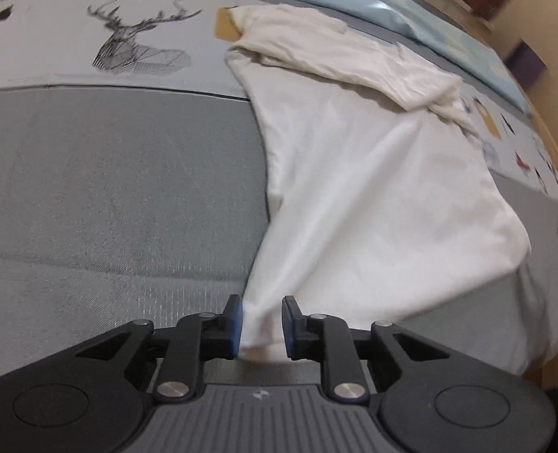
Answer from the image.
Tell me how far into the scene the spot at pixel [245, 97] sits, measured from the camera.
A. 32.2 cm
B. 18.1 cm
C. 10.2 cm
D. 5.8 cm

A.

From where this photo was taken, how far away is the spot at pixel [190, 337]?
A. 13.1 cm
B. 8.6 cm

B.

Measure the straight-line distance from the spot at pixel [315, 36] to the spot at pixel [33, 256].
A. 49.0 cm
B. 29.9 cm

A.

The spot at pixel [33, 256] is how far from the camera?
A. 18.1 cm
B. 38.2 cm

A.

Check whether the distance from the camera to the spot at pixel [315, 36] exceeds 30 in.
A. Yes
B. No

B.

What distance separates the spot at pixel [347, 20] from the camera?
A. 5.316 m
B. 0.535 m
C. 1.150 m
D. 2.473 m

B.

